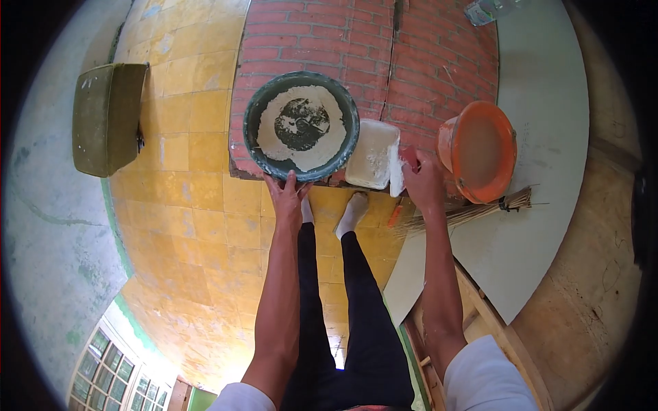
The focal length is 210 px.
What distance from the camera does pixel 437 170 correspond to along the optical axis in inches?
14.17

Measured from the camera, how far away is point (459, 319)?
11.93 inches

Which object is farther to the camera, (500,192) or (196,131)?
(196,131)

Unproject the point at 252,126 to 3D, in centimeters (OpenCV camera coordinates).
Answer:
(-17.2, -20.7, 43.4)

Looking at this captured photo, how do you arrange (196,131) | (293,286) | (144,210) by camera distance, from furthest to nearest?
1. (144,210)
2. (196,131)
3. (293,286)

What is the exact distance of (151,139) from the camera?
0.760 m

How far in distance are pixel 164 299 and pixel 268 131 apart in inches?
65.42

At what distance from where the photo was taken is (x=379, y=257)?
1196 millimetres

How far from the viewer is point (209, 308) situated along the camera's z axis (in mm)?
1286

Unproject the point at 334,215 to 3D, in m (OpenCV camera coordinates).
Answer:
(0.038, 0.000, 1.049)

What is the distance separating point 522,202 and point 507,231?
0.117 m

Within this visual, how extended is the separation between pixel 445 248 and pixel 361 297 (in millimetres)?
384

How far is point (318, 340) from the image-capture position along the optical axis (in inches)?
19.65

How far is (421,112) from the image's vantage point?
49.0 cm

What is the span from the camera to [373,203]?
1.027 meters

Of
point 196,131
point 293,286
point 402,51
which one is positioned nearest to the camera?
point 293,286

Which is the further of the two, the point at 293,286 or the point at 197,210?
the point at 197,210

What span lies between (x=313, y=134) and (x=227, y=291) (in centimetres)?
118.4

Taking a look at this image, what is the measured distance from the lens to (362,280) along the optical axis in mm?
697

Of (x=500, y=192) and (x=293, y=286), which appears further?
(x=500, y=192)

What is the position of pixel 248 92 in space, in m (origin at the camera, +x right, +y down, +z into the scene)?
(-0.201, -0.316, 0.444)

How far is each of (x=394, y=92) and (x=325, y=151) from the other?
0.253m

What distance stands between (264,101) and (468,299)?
87.9cm
